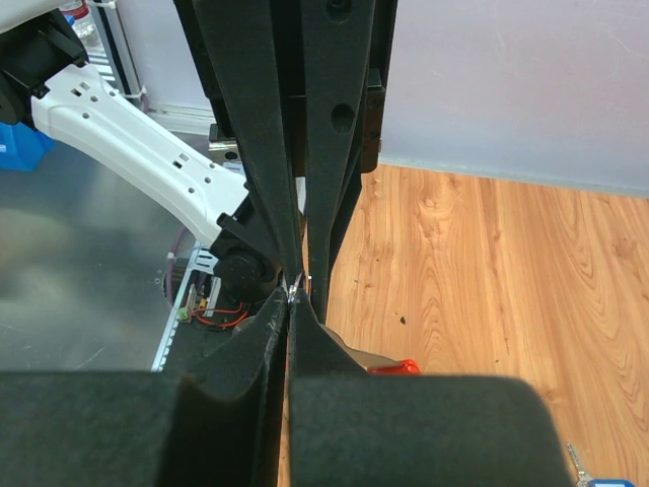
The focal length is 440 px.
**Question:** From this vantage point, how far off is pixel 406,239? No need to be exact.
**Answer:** 58 centimetres

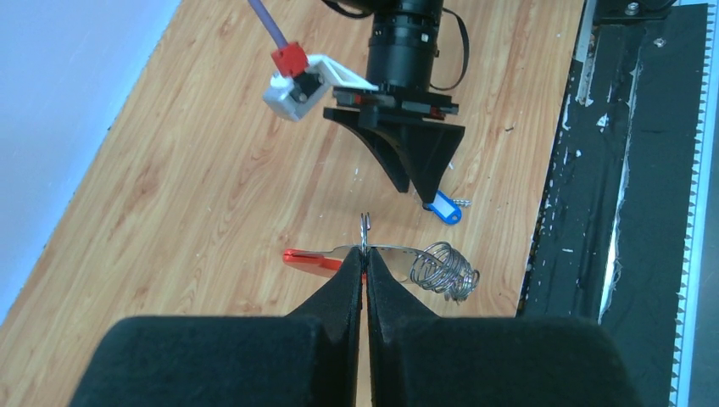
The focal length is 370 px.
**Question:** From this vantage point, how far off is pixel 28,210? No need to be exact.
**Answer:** 58 centimetres

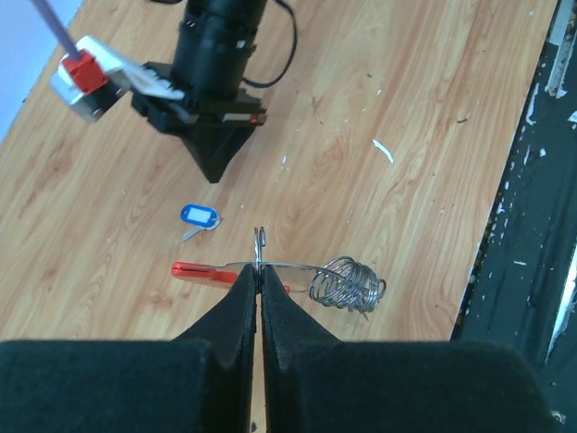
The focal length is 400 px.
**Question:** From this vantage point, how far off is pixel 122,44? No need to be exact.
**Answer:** 61 centimetres

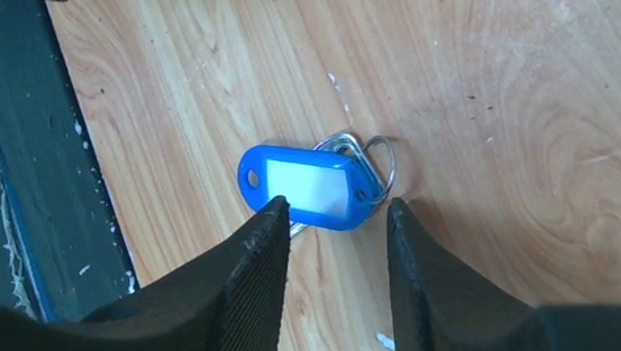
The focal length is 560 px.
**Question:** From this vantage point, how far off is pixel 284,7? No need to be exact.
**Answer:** 17 centimetres

